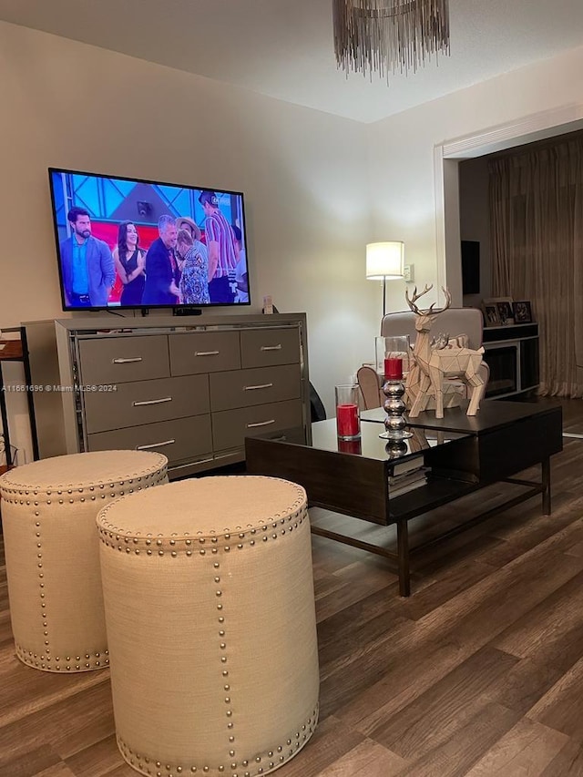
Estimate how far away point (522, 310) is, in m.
6.20
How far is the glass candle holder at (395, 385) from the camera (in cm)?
224.8
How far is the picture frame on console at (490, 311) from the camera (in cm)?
610.9
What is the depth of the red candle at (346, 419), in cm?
228.5
